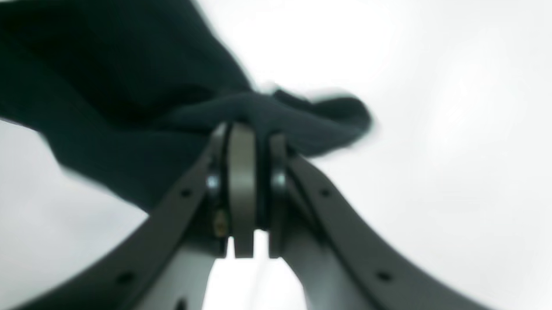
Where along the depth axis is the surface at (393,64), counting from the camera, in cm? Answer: It's about 35.8 centimeters away.
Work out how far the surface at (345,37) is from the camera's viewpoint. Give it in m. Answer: Around 0.377 meters.
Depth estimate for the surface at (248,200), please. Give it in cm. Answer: 9.5 centimeters from the camera.
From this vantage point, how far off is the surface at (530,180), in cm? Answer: Somewhere near 30.2 centimeters.
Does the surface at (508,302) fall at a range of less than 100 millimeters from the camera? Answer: Nope
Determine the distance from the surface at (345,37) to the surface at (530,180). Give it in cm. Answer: Roughly 23.1 centimeters in a straight line.
